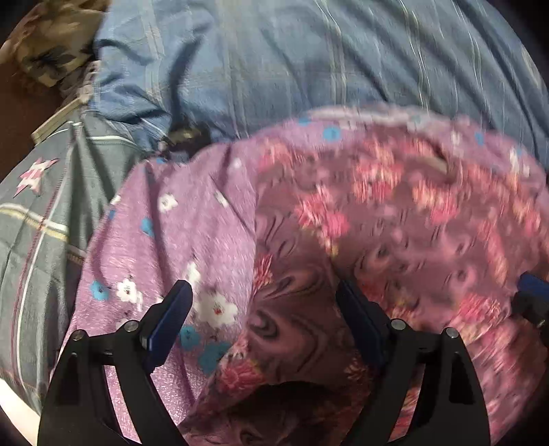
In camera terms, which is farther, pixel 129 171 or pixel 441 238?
pixel 129 171

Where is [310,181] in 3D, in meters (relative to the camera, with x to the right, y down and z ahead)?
(0.041, -0.038, 0.184)

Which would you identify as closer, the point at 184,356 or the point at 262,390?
the point at 262,390

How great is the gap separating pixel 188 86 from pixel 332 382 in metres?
0.362

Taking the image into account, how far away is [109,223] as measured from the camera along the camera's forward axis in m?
0.182

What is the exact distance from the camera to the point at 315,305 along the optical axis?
108 mm

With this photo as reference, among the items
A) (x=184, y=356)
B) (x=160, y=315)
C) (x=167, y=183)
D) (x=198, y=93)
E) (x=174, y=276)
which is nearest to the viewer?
(x=160, y=315)

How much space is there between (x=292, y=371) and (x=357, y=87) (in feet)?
1.013

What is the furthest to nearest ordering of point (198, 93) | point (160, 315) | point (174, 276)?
point (198, 93) > point (174, 276) > point (160, 315)

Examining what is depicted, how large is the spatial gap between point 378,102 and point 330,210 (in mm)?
199

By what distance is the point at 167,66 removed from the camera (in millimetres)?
227

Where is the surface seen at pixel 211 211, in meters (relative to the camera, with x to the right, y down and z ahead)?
(-0.044, -0.011, 0.174)

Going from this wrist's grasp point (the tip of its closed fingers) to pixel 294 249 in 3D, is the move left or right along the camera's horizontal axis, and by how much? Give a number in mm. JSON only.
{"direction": "right", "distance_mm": 21}

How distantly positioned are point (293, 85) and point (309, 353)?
0.949ft

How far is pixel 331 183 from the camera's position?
178mm

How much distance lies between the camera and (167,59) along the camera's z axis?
0.224 m

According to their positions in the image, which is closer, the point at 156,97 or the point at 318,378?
the point at 318,378

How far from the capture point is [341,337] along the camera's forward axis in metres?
0.093

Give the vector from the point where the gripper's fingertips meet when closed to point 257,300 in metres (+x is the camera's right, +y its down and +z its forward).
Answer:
(-0.004, 0.009, -0.013)

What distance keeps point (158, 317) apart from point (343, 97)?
0.303m

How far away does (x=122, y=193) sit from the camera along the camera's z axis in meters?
0.210

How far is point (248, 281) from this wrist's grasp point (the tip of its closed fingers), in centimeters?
1.0

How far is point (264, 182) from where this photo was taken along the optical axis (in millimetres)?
191

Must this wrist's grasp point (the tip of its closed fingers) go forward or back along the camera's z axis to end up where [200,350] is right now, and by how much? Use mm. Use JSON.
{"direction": "back", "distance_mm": 23}

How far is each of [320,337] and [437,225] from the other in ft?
0.448

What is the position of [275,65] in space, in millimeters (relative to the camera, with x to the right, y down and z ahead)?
(15, -212, 223)

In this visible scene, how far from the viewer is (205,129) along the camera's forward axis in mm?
287
